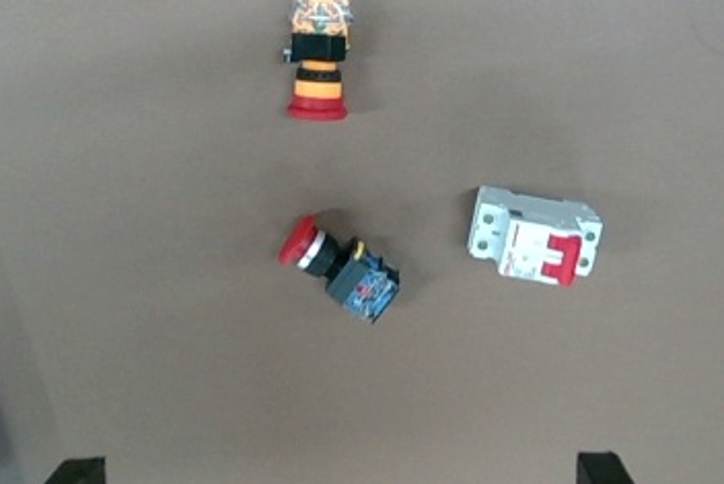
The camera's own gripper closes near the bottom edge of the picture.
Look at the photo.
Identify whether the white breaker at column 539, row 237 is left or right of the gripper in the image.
right
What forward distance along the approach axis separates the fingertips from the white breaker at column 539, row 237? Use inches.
12.1
